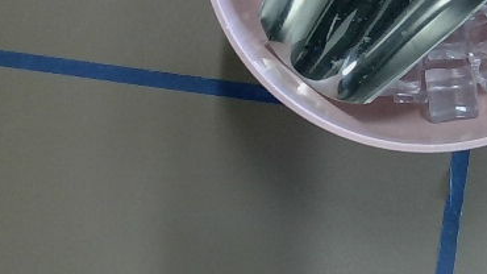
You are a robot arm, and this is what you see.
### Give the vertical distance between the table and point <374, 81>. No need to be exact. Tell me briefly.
Measured up from the table, point <374, 81> is at 0.06 m.

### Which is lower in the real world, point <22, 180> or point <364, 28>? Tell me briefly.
Of point <22, 180> and point <364, 28>, point <22, 180> is lower.

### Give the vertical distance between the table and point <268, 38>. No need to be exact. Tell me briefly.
Point <268, 38> is 0.06 m above the table.

